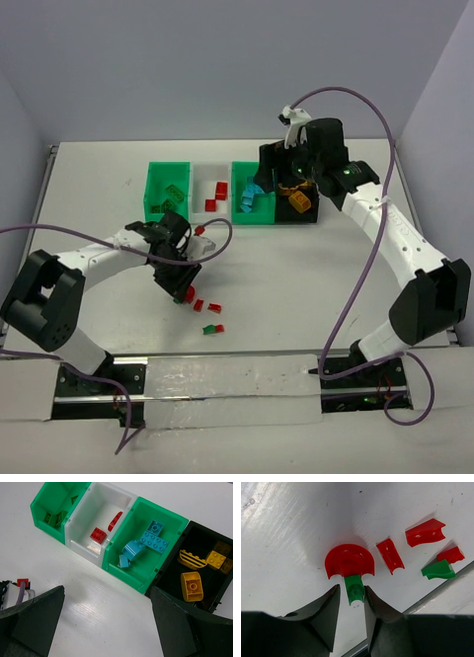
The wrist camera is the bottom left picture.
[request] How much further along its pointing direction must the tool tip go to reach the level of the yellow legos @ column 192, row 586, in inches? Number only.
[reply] 4.1
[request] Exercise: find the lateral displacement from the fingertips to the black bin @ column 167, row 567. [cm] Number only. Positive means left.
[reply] -11.3
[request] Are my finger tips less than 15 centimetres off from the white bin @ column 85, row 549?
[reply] no
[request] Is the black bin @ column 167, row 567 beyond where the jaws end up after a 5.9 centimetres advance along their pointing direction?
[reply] yes
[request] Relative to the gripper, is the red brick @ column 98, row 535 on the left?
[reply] yes
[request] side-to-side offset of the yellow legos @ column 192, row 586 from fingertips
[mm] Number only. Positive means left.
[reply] -178
